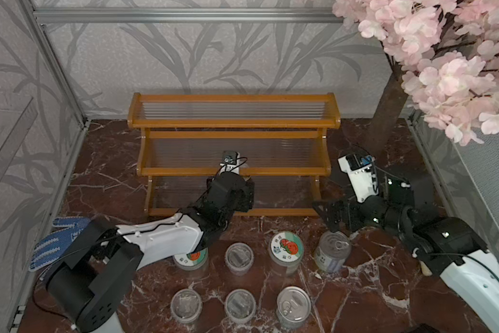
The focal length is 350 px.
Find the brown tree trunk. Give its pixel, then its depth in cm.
(380, 132), 91.5 cm
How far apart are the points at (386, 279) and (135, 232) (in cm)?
67.0
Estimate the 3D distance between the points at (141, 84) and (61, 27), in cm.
28.2
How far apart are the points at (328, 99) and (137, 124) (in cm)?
46.5
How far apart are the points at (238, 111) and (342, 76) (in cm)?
36.4
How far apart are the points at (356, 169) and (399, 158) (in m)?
0.560
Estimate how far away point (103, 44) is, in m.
1.048
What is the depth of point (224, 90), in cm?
119.2
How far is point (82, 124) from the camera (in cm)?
125.4
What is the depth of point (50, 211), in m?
1.058
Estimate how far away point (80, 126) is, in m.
1.259
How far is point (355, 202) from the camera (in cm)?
65.6
